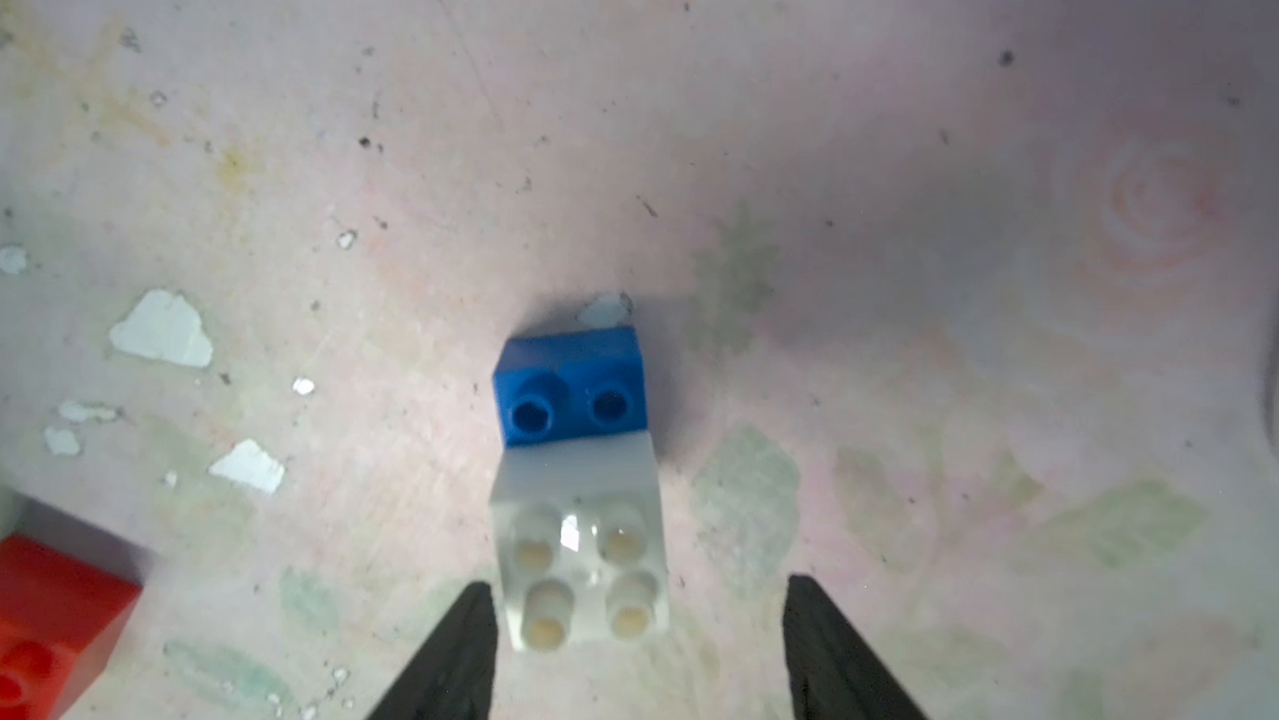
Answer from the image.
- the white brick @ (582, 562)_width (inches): 1.2
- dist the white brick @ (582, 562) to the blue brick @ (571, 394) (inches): 1.2
